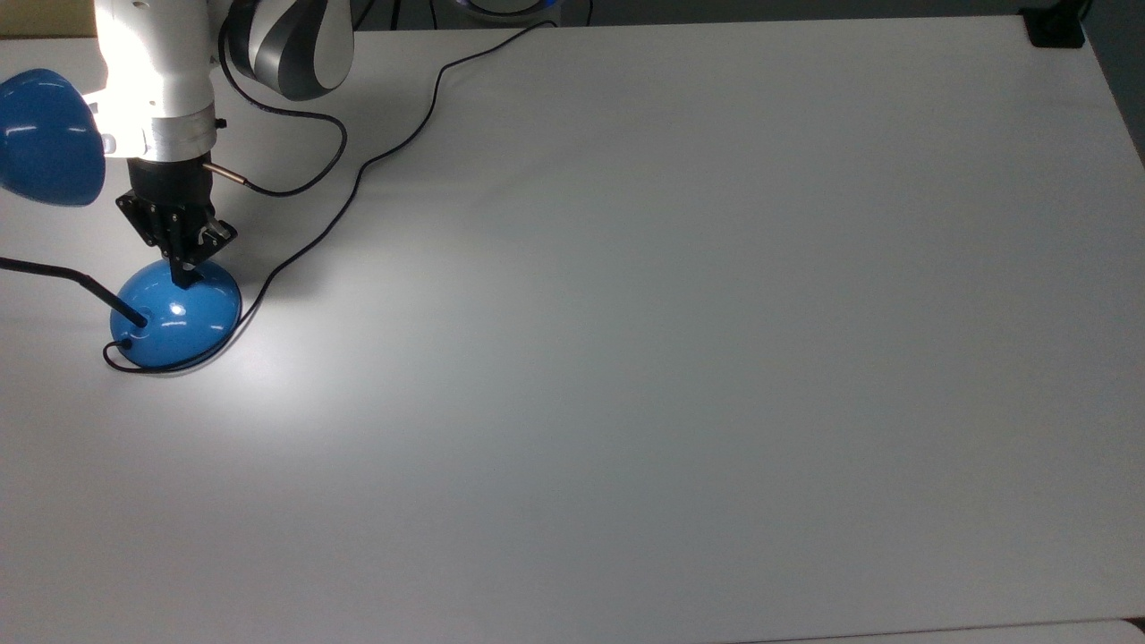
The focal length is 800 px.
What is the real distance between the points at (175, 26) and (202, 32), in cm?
2.9
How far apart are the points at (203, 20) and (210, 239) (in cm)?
22.7
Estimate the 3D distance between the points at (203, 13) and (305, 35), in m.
0.082
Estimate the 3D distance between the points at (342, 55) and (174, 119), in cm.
15.7
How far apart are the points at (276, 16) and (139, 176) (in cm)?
20.3
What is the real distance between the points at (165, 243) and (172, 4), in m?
0.279
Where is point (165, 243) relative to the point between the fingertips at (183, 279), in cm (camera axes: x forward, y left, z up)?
-4.6, -0.4, 3.5
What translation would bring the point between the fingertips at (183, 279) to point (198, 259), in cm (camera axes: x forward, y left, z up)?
-4.7, -3.8, 1.8
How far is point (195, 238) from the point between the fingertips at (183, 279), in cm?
6.5
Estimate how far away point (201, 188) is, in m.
0.779
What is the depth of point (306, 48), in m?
0.704
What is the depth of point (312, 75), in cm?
72.2
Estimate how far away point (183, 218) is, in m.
0.801
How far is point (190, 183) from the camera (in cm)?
76.5
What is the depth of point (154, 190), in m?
0.754
